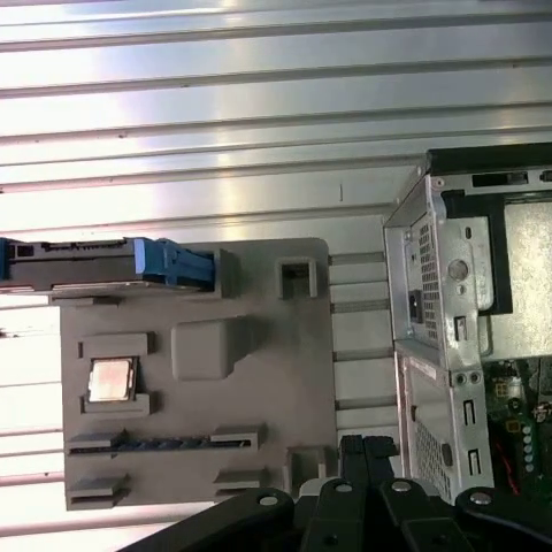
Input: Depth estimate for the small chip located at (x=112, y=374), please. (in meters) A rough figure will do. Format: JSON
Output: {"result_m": 0.35}
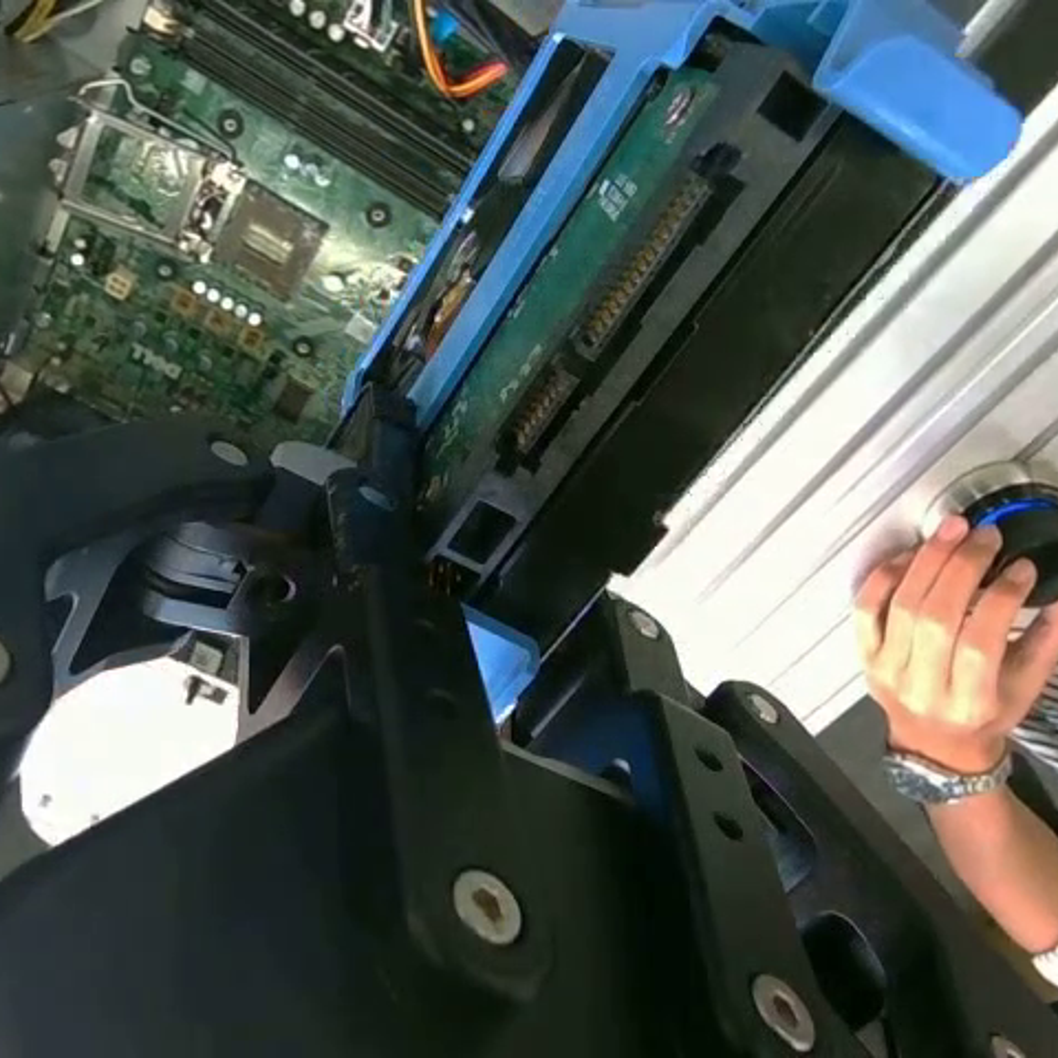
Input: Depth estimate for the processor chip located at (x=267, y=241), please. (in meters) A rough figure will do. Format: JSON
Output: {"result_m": 0.41}
